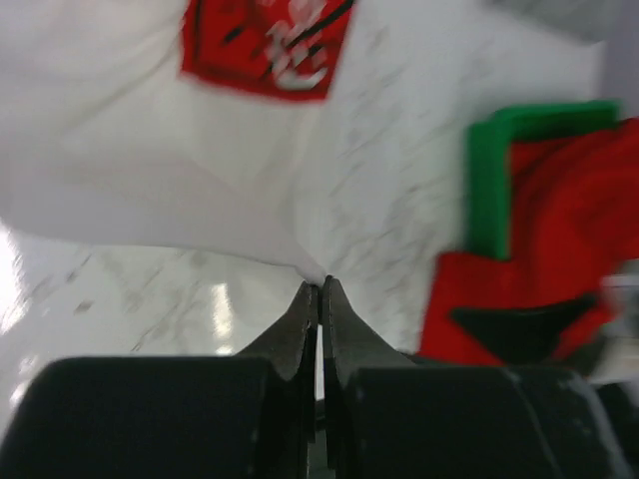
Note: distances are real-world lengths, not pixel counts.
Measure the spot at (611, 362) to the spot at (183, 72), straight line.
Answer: 33.7cm
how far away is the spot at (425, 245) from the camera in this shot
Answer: 43.7cm
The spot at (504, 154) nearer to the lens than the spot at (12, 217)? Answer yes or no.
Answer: no
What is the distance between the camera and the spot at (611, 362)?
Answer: 21.6cm
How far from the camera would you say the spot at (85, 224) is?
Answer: 27.7cm
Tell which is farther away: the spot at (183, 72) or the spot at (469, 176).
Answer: the spot at (469, 176)
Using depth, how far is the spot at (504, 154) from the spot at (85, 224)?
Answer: 39.8cm
